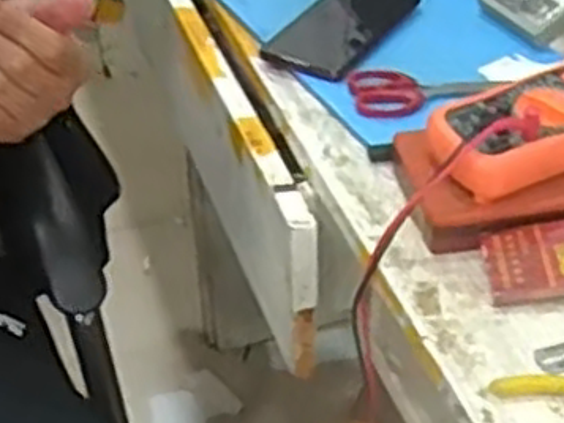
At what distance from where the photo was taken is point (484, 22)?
0.899 metres

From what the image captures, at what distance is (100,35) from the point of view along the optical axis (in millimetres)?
2274

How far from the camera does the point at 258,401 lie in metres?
1.609

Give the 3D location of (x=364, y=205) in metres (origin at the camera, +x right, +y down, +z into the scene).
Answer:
(0.058, -0.004, 0.699)

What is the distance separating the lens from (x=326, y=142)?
760 mm

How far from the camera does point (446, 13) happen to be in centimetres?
91.0

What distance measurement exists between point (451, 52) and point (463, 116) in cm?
20.6

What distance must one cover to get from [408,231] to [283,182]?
131mm

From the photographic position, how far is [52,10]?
28.10 inches

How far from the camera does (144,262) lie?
1893mm

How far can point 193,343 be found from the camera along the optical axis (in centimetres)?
167.2

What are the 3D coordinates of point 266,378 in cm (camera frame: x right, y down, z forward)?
(-2.3, 26.8, 161.9)

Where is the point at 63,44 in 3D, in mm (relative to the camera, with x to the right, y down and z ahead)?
(-145, -113, 715)

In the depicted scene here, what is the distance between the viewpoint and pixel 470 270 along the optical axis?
64.4cm
